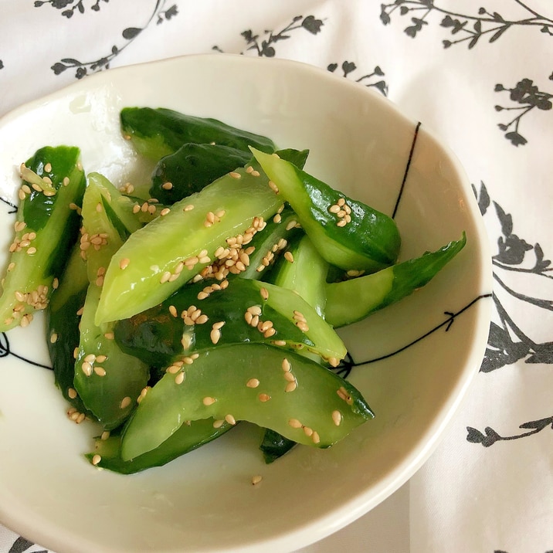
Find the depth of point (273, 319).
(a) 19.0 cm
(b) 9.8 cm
a
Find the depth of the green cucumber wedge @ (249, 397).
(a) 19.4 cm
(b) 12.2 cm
a
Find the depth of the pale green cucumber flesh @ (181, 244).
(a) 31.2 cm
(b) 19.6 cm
b
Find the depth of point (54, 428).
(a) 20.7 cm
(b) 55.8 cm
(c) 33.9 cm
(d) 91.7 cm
a
